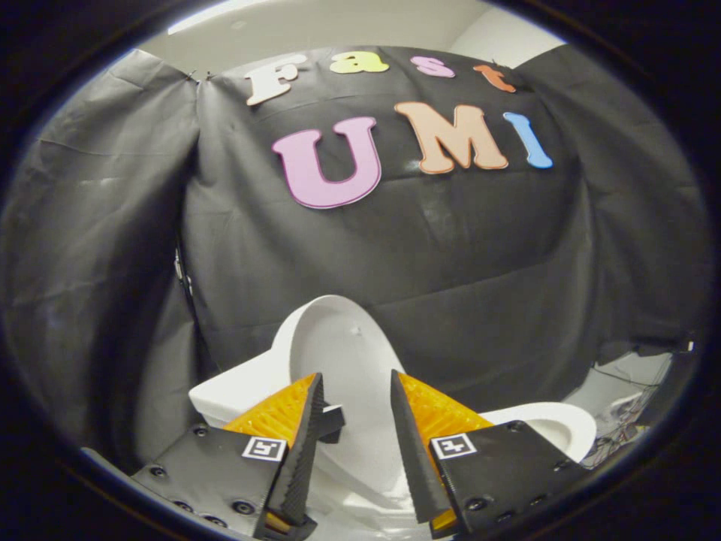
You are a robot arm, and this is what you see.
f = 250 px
[request] I need the actual distance from pixel [228, 186] to pixel [297, 286], not the on-screen one. Report lengths in cm. Tell me briefly.
[reply] From pixel [228, 186] to pixel [297, 286] it is 39.6 centimetres.
[request] Camera distance of pixel [520, 163]? Report lengths in cm. Tell me briefly.
[reply] The camera is separated from pixel [520, 163] by 62.6 centimetres.
[request] If I'm looking through this camera, how far away is pixel [360, 190]? Report lengths in cm. Tell me briefly.
[reply] Pixel [360, 190] appears at a camera distance of 62.0 centimetres.
[request] Where along the depth axis is pixel [297, 286], counting from the camera? Report lengths in cm. Tell me briefly.
[reply] Measured from the camera, pixel [297, 286] is 62.5 centimetres away.
[request] What depth would a depth sensor at the camera report for pixel [322, 173]? Report lengths in cm. Tell me briefly.
[reply] Pixel [322, 173] appears at a camera distance of 61.8 centimetres.
[request] the depth at pixel [228, 186]? Report lengths in cm. Tell me briefly.
[reply] Relative to the camera, pixel [228, 186] sits at a depth of 60.4 centimetres.
[request] distance from pixel [520, 163] to pixel [322, 173]? Report lengths in cm. Tell me briefly.
[reply] Between pixel [520, 163] and pixel [322, 173], the distance is 64.9 centimetres.
[request] distance from pixel [360, 190] to pixel [352, 105]? Report lengths in cm. Tell me briefly.
[reply] Pixel [360, 190] and pixel [352, 105] are 34.6 centimetres apart.
